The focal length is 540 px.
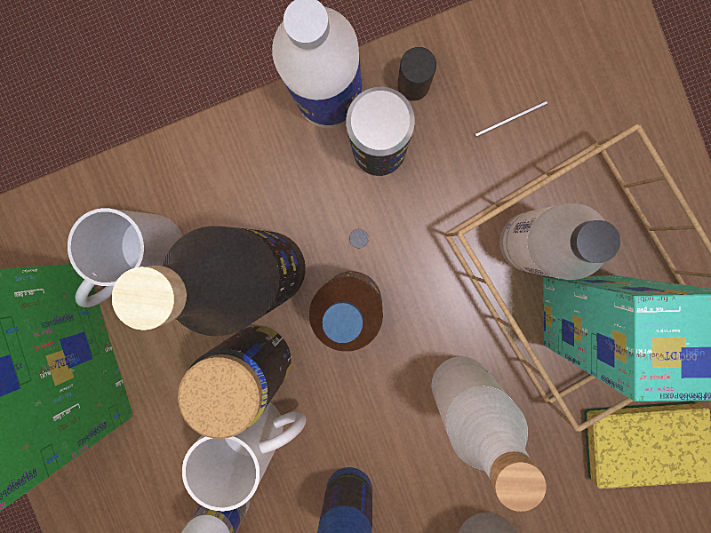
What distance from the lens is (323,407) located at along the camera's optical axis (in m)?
0.56

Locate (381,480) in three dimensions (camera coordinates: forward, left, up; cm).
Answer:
(56.3, -2.7, -22.2)

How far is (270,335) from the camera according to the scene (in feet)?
1.74

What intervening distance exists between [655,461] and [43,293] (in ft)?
1.94

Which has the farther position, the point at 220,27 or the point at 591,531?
the point at 220,27

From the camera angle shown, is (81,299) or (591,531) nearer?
(81,299)

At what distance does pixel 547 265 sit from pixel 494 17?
271mm

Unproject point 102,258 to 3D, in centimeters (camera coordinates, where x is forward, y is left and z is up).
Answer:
(51.4, 24.0, 0.7)

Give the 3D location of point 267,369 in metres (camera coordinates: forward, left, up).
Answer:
(0.452, 0.073, -0.086)

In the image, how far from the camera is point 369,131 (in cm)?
41.5

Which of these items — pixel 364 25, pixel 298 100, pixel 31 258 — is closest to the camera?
pixel 298 100

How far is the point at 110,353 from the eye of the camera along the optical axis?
0.56 metres

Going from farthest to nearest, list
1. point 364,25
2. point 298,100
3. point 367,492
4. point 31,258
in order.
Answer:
point 364,25
point 31,258
point 367,492
point 298,100

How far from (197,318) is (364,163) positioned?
0.22 metres

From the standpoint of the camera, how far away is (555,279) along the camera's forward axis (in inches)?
20.18

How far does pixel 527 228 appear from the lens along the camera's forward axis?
454mm

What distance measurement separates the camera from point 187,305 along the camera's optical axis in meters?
0.28

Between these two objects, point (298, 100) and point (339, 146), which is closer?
point (298, 100)

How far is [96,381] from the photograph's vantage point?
0.52 meters

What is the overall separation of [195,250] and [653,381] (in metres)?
0.31

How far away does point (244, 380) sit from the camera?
1.363ft

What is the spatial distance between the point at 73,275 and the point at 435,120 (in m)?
0.39

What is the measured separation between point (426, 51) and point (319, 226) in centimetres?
19.3
